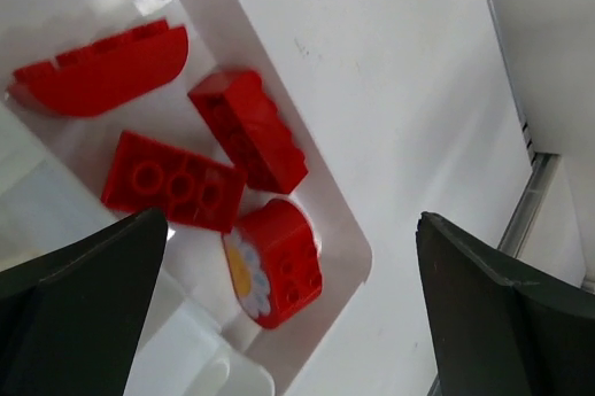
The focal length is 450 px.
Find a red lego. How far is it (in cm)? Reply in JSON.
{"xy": [230, 100], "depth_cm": 19.6}
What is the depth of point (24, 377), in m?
0.076
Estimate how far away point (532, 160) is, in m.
0.593
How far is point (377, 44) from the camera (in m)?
0.316
